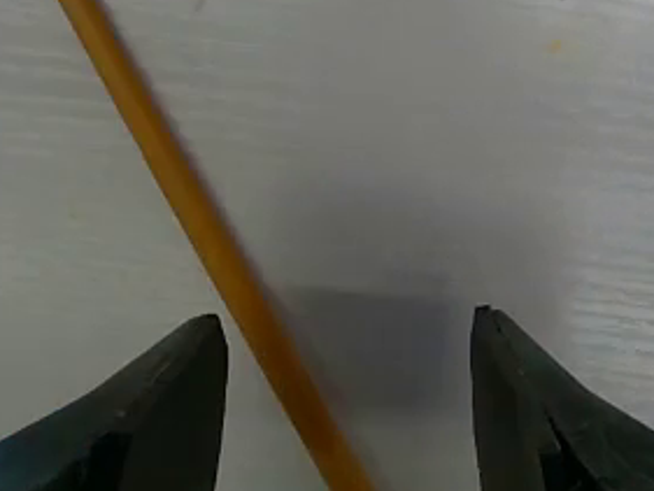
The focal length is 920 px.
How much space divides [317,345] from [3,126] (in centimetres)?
7.0

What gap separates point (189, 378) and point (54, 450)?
0.103 ft

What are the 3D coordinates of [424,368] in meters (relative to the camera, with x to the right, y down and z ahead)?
(0.019, 0.023, 0.174)

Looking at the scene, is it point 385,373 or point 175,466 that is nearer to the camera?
point 175,466

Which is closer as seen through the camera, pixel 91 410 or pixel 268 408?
pixel 91 410

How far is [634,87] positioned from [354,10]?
0.165 ft

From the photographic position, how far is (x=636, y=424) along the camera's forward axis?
94mm

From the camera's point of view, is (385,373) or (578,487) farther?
(385,373)

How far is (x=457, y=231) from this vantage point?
166 millimetres

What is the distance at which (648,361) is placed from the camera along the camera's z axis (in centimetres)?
16.9

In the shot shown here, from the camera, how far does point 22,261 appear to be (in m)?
0.177

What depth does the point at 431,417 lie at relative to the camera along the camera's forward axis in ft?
0.580

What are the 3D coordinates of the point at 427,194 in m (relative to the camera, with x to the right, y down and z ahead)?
(0.018, -0.009, 0.165)

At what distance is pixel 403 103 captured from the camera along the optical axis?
161 millimetres

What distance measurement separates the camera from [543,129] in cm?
16.0

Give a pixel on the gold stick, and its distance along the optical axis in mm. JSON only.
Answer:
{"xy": [131, 101], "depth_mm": 163}

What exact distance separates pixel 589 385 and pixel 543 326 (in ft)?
0.048

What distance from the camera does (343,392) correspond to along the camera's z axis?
0.177 meters
